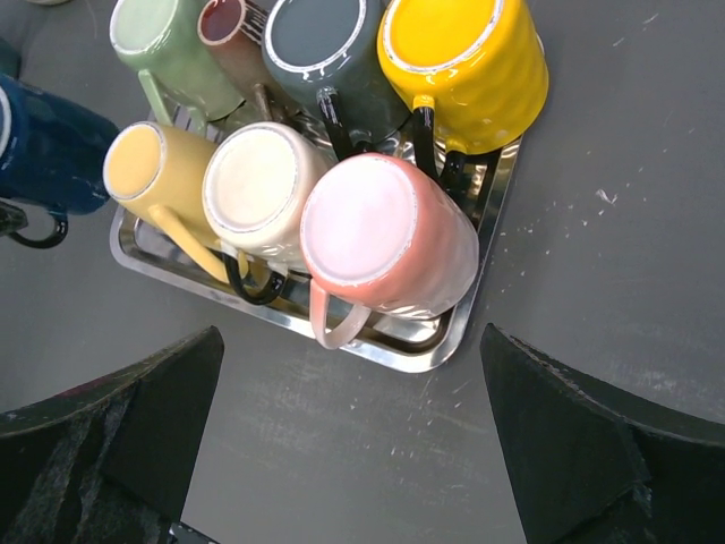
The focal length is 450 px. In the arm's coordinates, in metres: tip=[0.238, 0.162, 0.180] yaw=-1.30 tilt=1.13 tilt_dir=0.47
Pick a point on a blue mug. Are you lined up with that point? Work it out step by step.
Blue mug: at (45, 136)
Where the gripper would land, going straight down: (446, 356)
Gap right in the image ≈ -0.247 m
Gap up in the image ≈ 0.146 m
Image right, in the arm's axes = (cos(yaw), sin(yaw)) = (cos(-1.30), sin(-1.30)) = (0.267, -0.964)
Image up, in the arm's axes = (-sin(yaw), cos(yaw)) = (0.964, 0.267)
Move = gap right × image right + gap up × image up = -0.247 × (0.267, -0.964) + 0.146 × (0.964, 0.267) = (0.075, 0.277) m
Goal = tip + move = (0.238, 0.162) + (0.075, 0.277) = (0.313, 0.439) m
Distance to move = √(0.075² + 0.277²) = 0.287 m
Lined up (within 0.02 m)? 0.287 ≥ 0.02, so no
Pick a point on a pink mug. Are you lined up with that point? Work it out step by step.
Pink mug: at (385, 238)
Where the gripper would land, going straight down: (446, 356)
Gap right in the image ≈ -0.011 m
Gap up in the image ≈ 0.055 m
Image right, in the arm's axes = (cos(yaw), sin(yaw)) = (cos(-1.30), sin(-1.30)) = (0.267, -0.964)
Image up, in the arm's axes = (-sin(yaw), cos(yaw)) = (0.964, 0.267)
Move = gap right × image right + gap up × image up = -0.011 × (0.267, -0.964) + 0.055 × (0.964, 0.267) = (0.050, 0.025) m
Goal = tip + move = (0.238, 0.162) + (0.050, 0.025) = (0.288, 0.187) m
Distance to move = √(0.050² + 0.025²) = 0.056 m
Lined up (within 0.02 m)? 0.056 ≥ 0.02, so no
